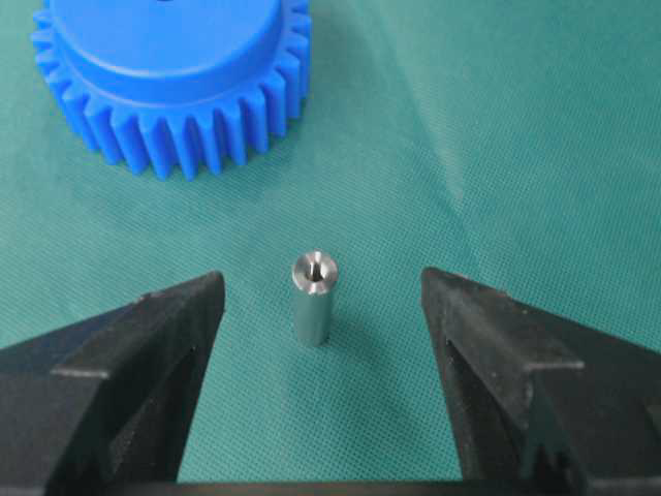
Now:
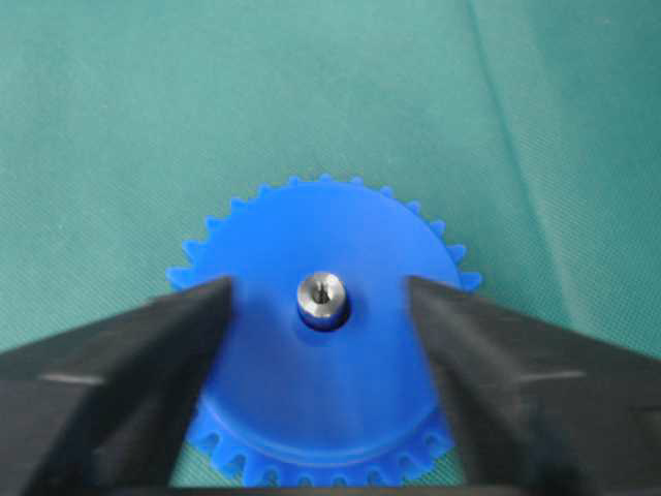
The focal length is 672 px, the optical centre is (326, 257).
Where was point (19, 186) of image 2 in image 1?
out of view
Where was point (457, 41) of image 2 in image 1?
out of view
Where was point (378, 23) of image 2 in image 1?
out of view
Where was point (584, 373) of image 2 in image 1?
on the gripper
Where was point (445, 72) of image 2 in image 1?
out of view
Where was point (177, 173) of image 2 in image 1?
out of view
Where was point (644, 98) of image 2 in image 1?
out of view
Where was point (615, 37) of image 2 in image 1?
out of view
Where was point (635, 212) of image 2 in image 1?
out of view
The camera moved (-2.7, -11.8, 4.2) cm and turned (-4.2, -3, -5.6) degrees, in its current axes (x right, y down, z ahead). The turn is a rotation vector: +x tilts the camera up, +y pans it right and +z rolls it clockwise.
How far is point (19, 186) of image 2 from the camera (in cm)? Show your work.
In image 1: out of view, so can't triangulate
Depth by eye ≈ 20.8 cm
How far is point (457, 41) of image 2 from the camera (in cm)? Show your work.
In image 1: out of view, so can't triangulate
Depth by eye ≈ 23.0 cm
